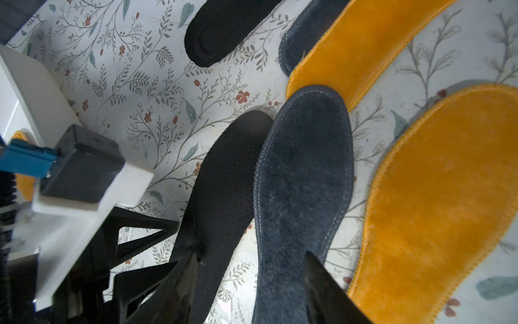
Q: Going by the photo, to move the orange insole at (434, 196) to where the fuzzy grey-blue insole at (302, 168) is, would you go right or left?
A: left
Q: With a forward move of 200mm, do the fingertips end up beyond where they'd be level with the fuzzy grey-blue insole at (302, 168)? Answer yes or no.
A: Yes.
